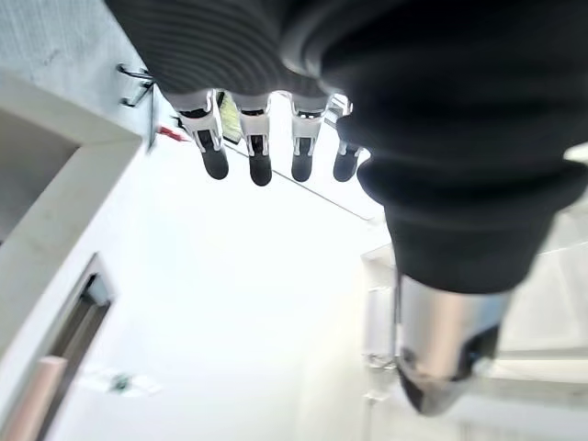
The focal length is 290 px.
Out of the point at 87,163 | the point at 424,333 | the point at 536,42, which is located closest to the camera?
the point at 536,42

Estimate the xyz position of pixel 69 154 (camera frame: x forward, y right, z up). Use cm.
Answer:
(36.8, -29.9, 10.6)

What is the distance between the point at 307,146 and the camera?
15.5 cm

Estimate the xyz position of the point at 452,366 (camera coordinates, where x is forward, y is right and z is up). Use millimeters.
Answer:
(109, 58, -50)

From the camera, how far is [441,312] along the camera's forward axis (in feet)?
0.332

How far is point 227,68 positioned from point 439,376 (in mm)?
139

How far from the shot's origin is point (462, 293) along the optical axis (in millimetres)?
95

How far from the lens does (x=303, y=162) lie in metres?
0.167

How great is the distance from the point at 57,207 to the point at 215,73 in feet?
1.116

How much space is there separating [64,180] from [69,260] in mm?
99

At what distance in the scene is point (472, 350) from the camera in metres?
0.105

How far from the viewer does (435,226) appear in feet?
0.234

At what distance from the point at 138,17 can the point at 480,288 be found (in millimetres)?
137

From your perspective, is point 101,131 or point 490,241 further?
point 101,131

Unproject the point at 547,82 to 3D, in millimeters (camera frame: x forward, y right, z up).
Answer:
(41, 36, 22)

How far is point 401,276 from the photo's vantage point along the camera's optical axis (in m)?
0.107

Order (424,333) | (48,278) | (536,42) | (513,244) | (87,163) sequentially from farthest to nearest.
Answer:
1. (87,163)
2. (48,278)
3. (424,333)
4. (513,244)
5. (536,42)

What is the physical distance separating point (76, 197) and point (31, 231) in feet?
0.190

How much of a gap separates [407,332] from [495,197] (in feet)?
0.256

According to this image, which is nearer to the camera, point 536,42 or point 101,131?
point 536,42

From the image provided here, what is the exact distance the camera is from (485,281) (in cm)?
9.1

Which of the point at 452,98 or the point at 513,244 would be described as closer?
the point at 452,98

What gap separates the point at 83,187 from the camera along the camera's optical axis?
34.7 cm
